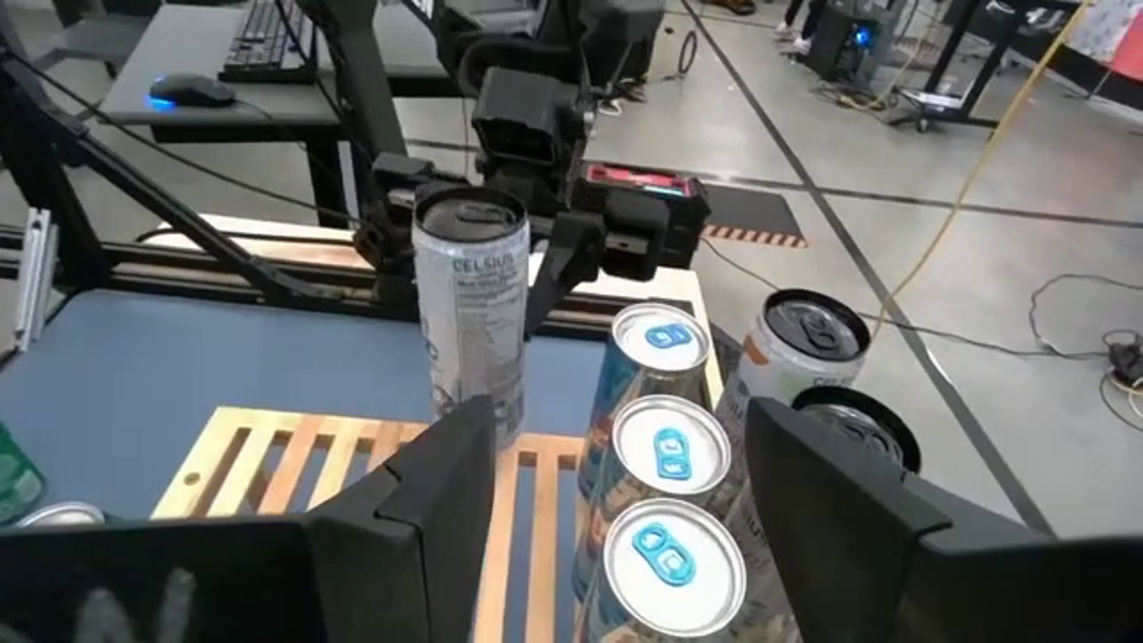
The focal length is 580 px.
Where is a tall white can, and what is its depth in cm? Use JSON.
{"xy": [470, 220], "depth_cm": 27.9}
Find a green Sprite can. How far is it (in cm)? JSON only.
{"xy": [22, 479], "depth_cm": 46.3}
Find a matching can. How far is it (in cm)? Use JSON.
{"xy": [668, 449], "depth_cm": 24.3}
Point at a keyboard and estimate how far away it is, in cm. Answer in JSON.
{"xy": [263, 56], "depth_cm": 104.0}
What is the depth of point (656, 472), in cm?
23.4
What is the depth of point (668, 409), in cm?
26.0
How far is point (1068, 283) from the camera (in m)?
2.683
